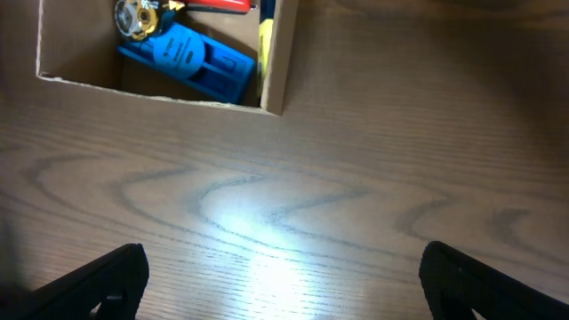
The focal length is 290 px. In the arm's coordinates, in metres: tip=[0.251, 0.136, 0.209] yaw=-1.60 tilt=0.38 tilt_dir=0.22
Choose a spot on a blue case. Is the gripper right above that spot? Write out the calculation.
Blue case: pixel (180, 52)
Where the gripper would land: (303, 178)
Error right in the image ≈ -0.121 m
Error up in the image ≈ 0.129 m
Image right, in the arm's axes = (cos(yaw), sin(yaw)) = (cos(-1.60), sin(-1.60)) = (-0.029, -1.000)
Image up, in the arm's axes = (-sin(yaw), cos(yaw)) = (1.000, -0.029)
Move = error right · image right + error up · image up = -0.121 · (-0.029, -1.000) + 0.129 · (1.000, -0.029) = (0.133, 0.117) m
Goal = tip + move = (0.251, 0.136) + (0.133, 0.117) = (0.384, 0.253) m
Length of the move = √(0.133² + 0.117²) = 0.177 m
Lined up (within 0.02 m)? 0.177 ≥ 0.02, so no
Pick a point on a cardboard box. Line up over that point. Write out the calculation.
Cardboard box: pixel (80, 60)
Where the gripper would land: (303, 178)
Error right in the image ≈ -0.204 m
Error up in the image ≈ 0.115 m
Image right, in the arm's axes = (cos(yaw), sin(yaw)) = (cos(-1.60), sin(-1.60)) = (-0.029, -1.000)
Image up, in the arm's axes = (-sin(yaw), cos(yaw)) = (1.000, -0.029)
Move = error right · image right + error up · image up = -0.204 · (-0.029, -1.000) + 0.115 · (1.000, -0.029) = (0.121, 0.201) m
Goal = tip + move = (0.251, 0.136) + (0.121, 0.201) = (0.372, 0.337) m
Length of the move = √(0.121² + 0.201²) = 0.235 m
Lined up before moving (within 0.02 m)? 0.235 ≥ 0.02, so no
